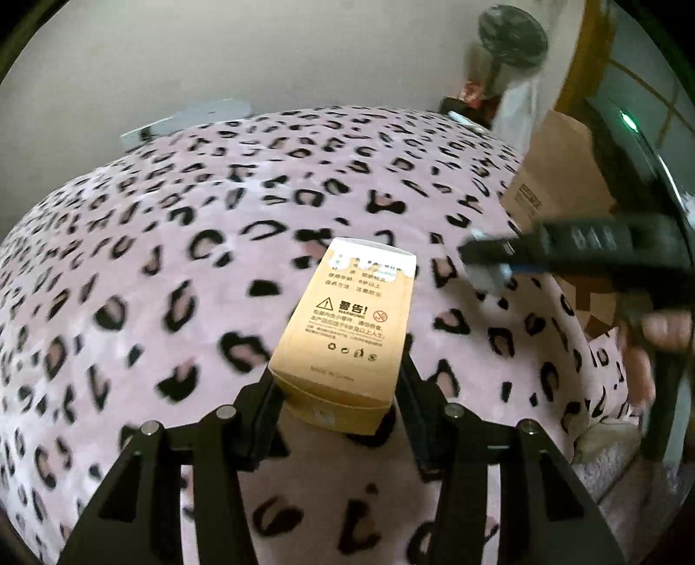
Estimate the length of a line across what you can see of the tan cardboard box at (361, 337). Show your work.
Physical size ≈ 4.5 cm
Edge pixels: (288, 323), (403, 346)
Size in pixels = √((403 − 288)² + (346 − 323)²) = 117 px
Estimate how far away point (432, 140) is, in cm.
40.0
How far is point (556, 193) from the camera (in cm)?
21.5
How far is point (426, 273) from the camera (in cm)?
21.9
